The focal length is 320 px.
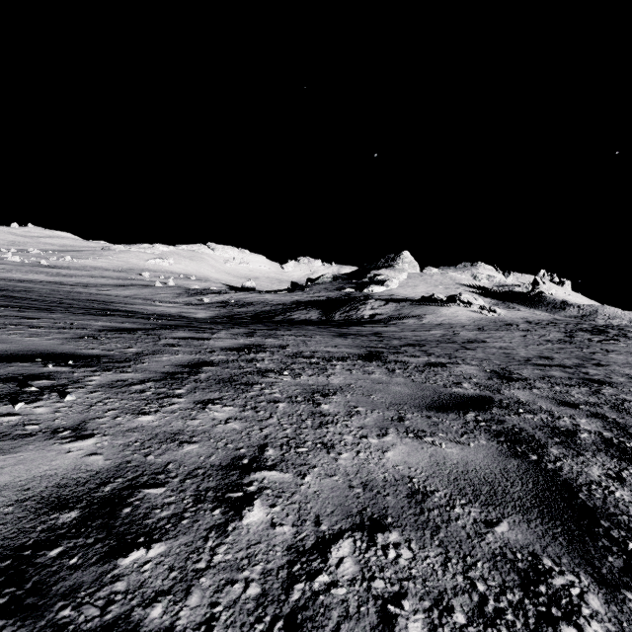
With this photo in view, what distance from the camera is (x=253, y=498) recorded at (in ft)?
4.15

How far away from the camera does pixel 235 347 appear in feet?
15.9

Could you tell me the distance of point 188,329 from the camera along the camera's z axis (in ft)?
20.8

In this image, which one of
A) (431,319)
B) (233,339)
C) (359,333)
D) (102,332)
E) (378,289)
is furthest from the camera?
(378,289)

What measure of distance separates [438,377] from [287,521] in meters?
3.61

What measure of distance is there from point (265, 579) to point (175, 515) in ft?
1.34

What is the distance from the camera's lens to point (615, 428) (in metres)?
2.82

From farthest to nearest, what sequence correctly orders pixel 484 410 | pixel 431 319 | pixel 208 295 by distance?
pixel 208 295
pixel 431 319
pixel 484 410

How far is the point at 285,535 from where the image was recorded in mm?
1086

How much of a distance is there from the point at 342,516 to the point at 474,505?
2.07ft

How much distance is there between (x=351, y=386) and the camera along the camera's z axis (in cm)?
321

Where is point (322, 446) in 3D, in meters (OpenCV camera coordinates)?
(0.04, 0.74, 1.78)

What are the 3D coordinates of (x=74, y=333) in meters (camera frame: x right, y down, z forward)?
(-3.34, 0.24, 4.37)

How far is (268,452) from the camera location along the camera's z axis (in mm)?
1640

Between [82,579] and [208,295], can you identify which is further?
[208,295]

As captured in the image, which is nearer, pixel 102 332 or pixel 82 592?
pixel 82 592

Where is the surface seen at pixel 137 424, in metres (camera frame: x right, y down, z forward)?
(-1.01, 0.61, 1.79)

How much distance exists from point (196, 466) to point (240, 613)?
0.73m

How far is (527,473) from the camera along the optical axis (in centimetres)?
175

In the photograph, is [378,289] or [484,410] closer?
[484,410]

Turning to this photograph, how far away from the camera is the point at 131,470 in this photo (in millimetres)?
1350

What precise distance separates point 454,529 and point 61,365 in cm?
314

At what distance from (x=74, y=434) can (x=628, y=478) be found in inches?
121
